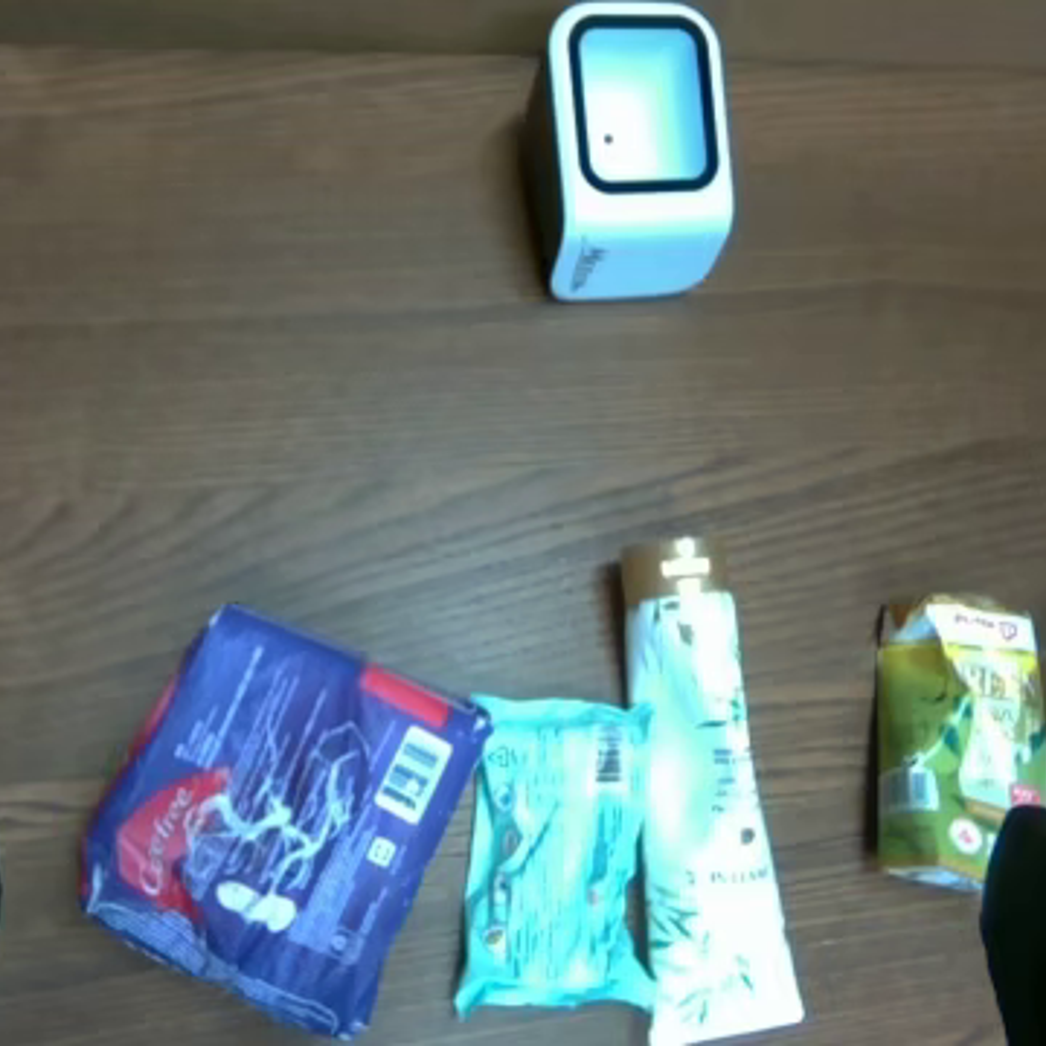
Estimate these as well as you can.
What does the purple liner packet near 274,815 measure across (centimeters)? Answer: 11.8 centimeters
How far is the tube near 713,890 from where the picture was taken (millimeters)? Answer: 389 millimeters
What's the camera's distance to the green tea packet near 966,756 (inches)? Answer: 16.5 inches
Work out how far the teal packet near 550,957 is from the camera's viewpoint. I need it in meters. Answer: 0.377 meters
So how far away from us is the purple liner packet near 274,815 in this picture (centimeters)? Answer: 34.3 centimeters
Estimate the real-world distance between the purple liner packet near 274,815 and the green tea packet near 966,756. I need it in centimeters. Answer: 30.1 centimeters
